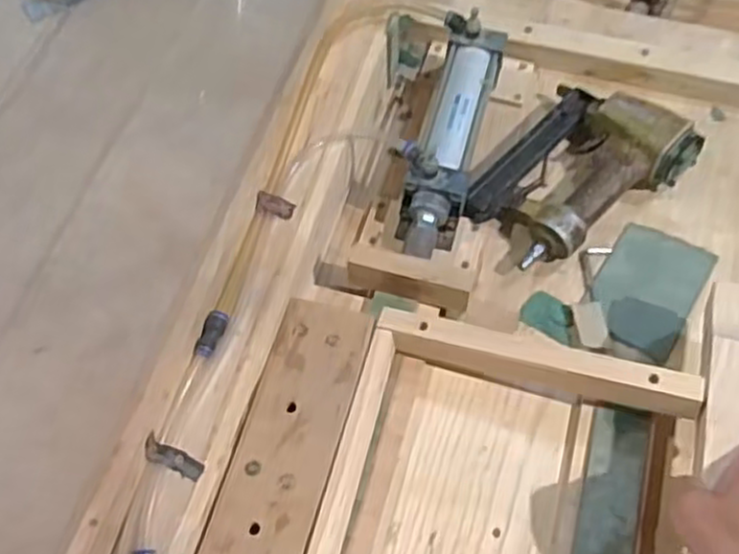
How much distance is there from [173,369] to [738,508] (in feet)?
1.390

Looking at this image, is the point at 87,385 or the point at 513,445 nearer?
the point at 87,385

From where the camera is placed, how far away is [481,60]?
2.610ft

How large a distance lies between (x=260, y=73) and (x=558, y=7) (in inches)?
17.75

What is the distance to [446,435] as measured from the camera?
0.658 m

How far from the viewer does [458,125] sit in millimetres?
748

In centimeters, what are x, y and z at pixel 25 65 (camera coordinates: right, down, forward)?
(-32.1, -19.7, 68.8)

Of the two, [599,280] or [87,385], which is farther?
[599,280]

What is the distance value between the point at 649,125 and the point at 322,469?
47.7 centimetres

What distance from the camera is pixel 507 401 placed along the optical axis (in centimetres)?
67.5

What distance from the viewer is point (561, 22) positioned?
90.8cm

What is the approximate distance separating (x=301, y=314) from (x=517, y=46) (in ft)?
1.425

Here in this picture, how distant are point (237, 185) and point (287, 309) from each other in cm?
11.7

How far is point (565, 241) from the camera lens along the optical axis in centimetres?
71.5

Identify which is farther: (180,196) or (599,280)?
(599,280)

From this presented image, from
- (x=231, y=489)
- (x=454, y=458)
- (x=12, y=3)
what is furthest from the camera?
(x=12, y=3)

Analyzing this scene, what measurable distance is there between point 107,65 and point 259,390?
33.3 cm

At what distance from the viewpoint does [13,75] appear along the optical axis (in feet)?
2.237

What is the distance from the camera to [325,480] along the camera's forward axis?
0.590m

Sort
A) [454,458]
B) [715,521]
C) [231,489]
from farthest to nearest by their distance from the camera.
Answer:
[454,458]
[231,489]
[715,521]

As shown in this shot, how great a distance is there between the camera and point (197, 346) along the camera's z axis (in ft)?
2.014

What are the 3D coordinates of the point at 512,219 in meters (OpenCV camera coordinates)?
(0.148, -0.059, 0.770)

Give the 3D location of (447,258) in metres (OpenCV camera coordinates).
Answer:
(0.078, -0.019, 0.748)
